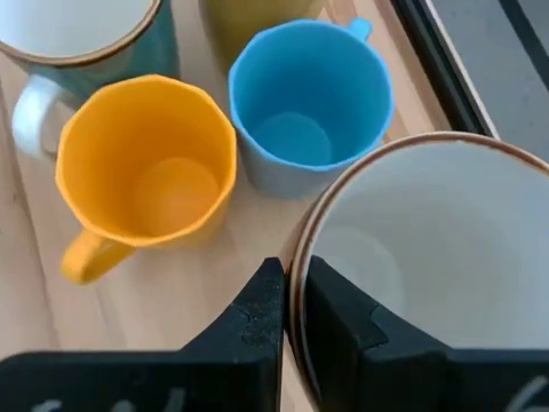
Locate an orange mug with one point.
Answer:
(145,172)

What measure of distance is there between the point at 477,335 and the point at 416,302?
0.077ft

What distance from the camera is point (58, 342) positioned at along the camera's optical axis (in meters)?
0.297

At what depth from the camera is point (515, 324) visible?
12.5cm

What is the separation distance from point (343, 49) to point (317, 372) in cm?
18.4

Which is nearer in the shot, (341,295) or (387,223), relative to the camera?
(341,295)

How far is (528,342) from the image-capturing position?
0.122 meters

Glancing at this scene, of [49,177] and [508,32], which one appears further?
[508,32]

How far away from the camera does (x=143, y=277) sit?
0.274m

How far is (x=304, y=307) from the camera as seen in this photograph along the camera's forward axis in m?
0.093

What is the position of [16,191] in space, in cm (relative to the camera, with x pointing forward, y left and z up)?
(32.0, 22.9, 1.3)

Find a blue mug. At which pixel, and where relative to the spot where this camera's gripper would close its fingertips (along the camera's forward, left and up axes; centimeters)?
(307, 109), offset (16.9, -1.8, 9.1)

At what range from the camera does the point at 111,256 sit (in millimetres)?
203

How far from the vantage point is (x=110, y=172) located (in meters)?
0.221

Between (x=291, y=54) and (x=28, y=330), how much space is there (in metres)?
0.297

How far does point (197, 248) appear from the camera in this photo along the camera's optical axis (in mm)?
284

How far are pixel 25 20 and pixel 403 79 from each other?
316 millimetres

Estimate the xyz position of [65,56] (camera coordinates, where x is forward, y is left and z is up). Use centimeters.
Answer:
(17.2, 9.9, 7.1)

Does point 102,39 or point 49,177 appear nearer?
point 102,39
